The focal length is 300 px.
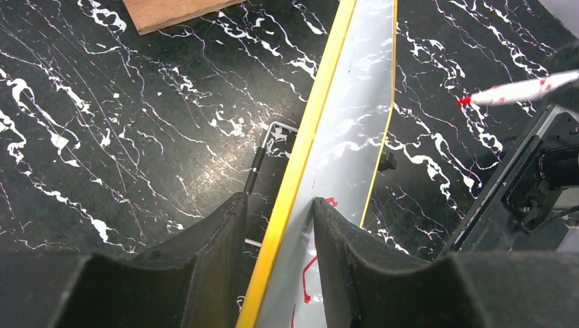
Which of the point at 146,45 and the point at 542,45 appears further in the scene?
the point at 542,45

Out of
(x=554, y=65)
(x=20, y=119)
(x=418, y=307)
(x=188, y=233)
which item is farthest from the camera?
(x=20, y=119)

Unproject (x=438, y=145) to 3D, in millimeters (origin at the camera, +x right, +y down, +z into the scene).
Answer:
(224, -32, 425)

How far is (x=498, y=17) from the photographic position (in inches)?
18.86

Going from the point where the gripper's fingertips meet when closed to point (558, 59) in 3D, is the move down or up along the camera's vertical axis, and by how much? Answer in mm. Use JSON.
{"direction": "up", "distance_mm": 63}

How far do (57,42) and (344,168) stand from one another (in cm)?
37.4

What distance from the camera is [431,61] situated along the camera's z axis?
44.2cm

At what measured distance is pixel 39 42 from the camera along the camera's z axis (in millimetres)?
338

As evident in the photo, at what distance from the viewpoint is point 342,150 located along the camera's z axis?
16.5cm

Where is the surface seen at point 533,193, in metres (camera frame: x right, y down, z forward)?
(0.377, 0.039, 0.440)

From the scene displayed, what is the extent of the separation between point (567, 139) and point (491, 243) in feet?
0.725

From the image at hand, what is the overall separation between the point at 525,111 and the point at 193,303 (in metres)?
0.583

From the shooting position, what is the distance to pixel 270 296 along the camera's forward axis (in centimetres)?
11.5

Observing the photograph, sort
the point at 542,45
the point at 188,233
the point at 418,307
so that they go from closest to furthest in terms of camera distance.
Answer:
the point at 418,307
the point at 188,233
the point at 542,45

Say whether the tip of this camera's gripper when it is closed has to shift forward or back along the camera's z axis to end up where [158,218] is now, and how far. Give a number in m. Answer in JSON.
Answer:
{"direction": "forward", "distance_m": 0.189}

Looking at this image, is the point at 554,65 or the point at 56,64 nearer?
the point at 554,65

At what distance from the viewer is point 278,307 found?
5.01 inches

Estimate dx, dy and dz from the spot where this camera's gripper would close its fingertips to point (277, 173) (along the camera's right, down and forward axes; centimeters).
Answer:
(-0.6, -1.0, 22.4)

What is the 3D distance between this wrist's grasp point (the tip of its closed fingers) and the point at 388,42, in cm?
14.9

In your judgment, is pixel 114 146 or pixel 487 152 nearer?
pixel 114 146

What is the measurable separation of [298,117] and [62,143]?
27.8cm

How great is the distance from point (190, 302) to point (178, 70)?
0.357 m

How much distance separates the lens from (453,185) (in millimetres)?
422

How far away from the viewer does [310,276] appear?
0.160 metres

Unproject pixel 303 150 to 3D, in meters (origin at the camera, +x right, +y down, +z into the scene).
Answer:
(0.008, -0.006, 0.116)

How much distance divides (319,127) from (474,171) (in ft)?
1.338

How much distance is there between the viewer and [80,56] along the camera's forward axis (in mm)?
345
